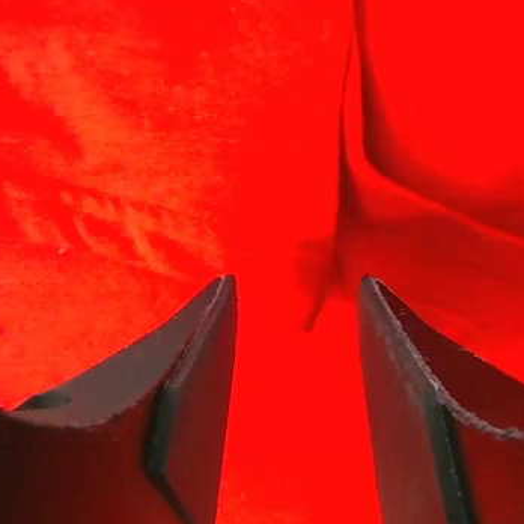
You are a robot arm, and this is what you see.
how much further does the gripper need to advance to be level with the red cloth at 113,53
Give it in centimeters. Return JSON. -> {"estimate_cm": 7.0}
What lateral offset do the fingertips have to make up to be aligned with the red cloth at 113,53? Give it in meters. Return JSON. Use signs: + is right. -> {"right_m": -0.055}
